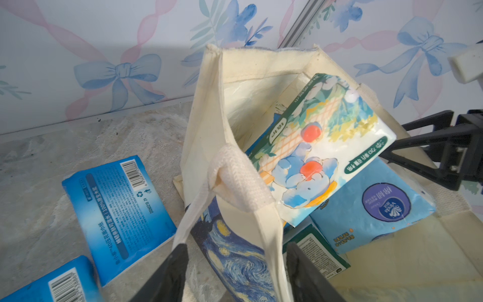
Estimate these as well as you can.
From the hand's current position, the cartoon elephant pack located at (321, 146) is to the right.
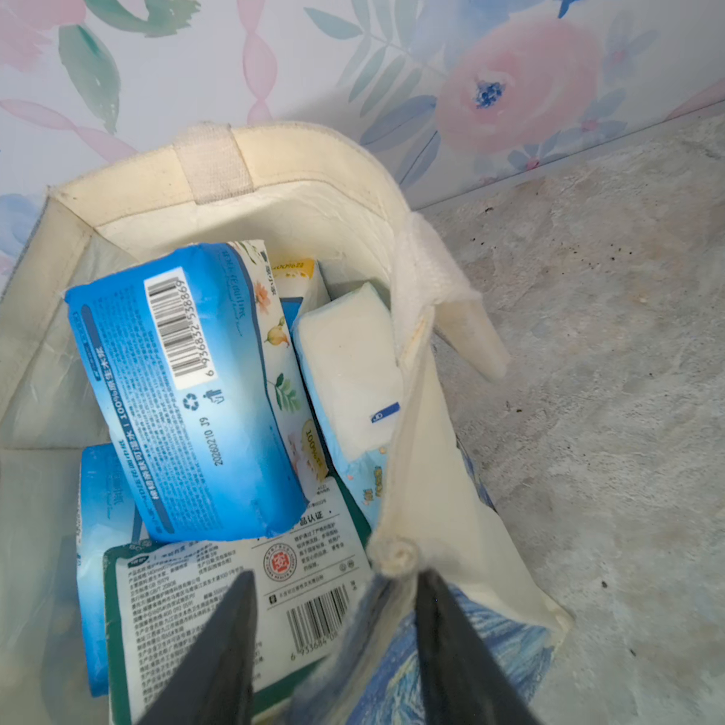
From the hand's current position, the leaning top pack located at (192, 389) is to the left.
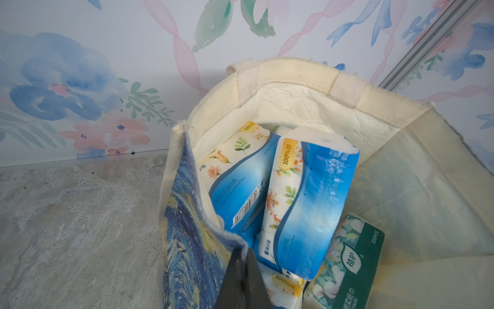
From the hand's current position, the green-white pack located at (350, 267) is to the right.
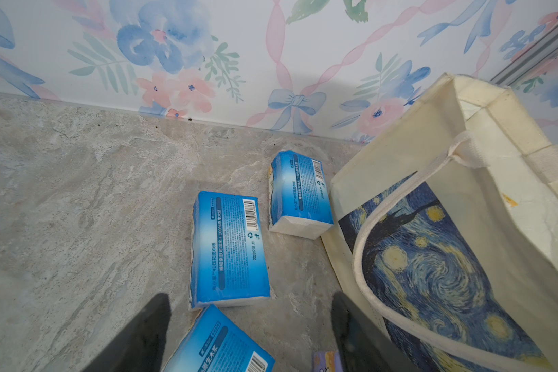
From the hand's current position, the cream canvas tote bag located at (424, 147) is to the right.
